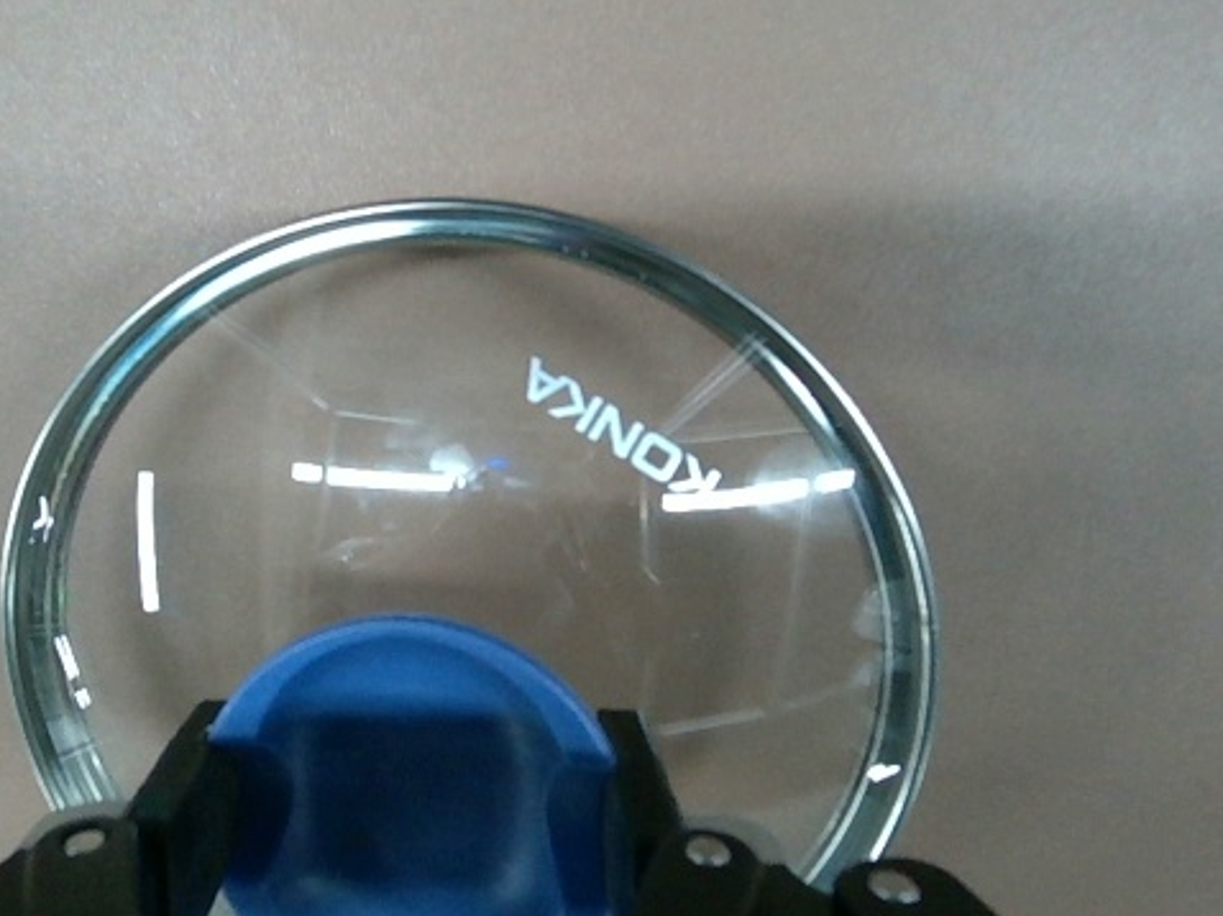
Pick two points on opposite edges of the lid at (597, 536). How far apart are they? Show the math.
Physical span ≈ 16.7 cm
Opposite edges: (23, 478), (924, 569)
Apparent span = √((924 - 23)² + (569 - 478)²) = 906 px
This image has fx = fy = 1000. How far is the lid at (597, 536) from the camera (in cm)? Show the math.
Distance = focal length × physical span / apparent span = 1000 × 16.7 / 906 = 18.4 cm
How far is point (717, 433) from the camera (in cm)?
19.9
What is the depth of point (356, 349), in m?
0.200
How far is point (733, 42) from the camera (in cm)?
19.5
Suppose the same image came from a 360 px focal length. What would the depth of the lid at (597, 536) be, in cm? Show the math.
Distance = focal length × physical span / apparent span = 360 × 16.7 / 906 = 6.6 cm
